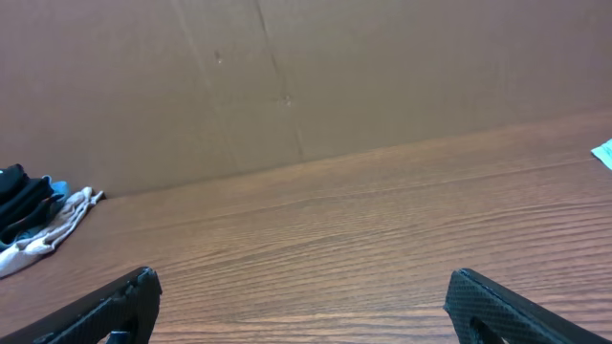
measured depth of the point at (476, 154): 19.7in.
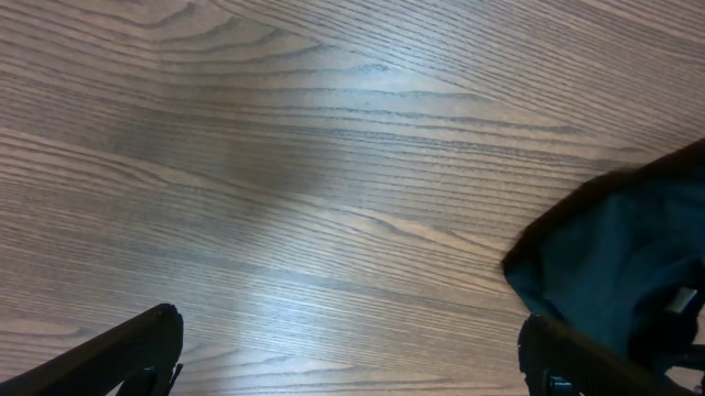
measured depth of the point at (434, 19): 10.9in.
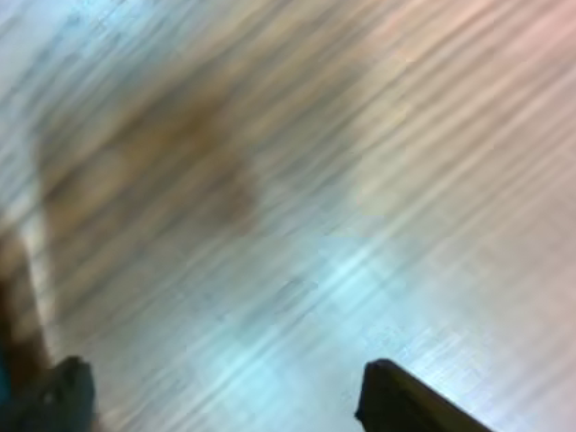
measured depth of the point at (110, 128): 4.7in.
